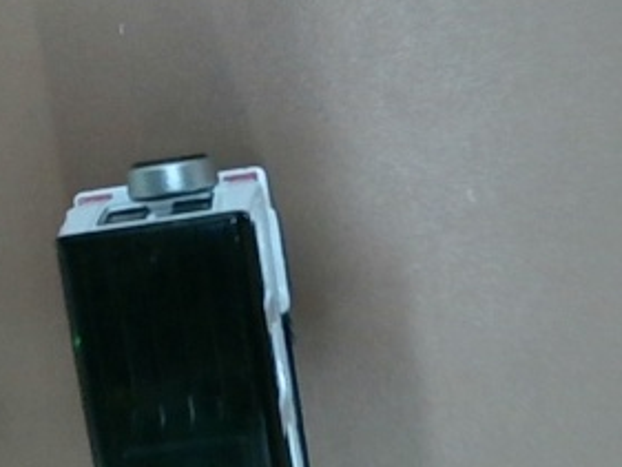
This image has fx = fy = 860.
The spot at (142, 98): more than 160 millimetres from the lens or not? Yes
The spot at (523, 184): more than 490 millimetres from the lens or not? No
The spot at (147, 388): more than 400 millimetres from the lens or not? No
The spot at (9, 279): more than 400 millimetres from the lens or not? No
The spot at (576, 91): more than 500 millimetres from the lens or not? No
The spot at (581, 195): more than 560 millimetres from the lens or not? No
